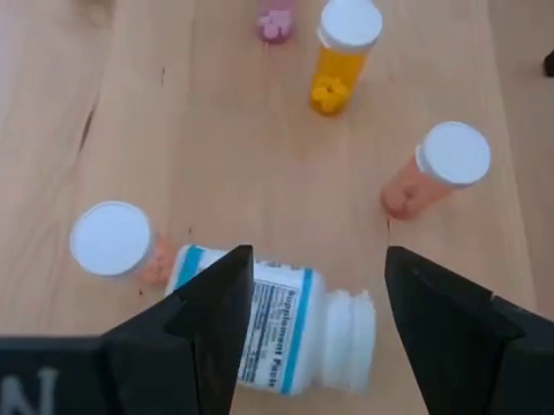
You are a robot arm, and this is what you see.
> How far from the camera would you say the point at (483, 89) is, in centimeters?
22.3 centimeters.
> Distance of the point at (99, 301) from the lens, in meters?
0.176 meters.
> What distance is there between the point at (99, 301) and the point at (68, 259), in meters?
0.026 meters.
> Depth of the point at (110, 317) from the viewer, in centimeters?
17.5 centimeters.
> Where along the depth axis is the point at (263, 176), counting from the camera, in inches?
7.8 inches.
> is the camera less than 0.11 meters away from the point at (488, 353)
Yes.
